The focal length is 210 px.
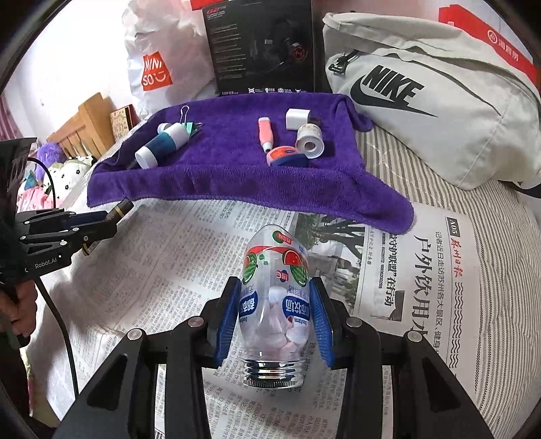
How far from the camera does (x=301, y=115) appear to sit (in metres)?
0.228

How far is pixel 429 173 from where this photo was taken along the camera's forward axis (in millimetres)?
196

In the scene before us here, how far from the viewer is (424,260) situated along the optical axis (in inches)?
5.10

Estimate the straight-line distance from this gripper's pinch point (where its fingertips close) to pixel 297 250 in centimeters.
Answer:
3.3

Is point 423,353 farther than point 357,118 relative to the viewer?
No

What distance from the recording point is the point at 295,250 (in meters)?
0.110

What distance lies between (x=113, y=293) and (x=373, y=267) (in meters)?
0.215

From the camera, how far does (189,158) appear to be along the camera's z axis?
0.776 ft

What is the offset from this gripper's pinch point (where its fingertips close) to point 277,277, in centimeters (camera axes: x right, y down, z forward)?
(0.0, -1.4, -3.3)

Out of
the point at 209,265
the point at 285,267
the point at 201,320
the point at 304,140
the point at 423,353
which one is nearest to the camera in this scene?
the point at 423,353

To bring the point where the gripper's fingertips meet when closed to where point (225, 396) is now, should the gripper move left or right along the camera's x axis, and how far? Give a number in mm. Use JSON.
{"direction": "left", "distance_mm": 30}

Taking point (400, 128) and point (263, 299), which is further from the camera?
point (400, 128)

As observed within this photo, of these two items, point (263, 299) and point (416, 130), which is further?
point (416, 130)

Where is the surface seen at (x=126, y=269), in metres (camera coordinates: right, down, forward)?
(-0.135, 0.036, 0.153)

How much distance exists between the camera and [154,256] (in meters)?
0.160

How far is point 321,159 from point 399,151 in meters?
0.117

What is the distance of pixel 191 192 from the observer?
18.6 cm

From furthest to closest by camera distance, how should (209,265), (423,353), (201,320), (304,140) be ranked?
(304,140)
(209,265)
(201,320)
(423,353)

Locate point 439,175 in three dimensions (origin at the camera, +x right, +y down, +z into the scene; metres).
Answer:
(0.203, -0.068, 0.192)

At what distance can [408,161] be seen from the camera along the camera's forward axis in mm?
210

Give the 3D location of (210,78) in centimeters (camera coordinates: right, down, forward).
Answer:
(-13.8, -32.6, 34.4)

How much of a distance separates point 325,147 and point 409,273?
0.163 m

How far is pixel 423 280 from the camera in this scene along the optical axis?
122 mm

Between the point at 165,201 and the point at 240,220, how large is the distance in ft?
0.315

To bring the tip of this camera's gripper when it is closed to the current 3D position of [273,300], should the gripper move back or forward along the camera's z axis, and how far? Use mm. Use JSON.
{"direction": "back", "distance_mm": 39}

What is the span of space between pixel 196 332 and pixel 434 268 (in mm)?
163
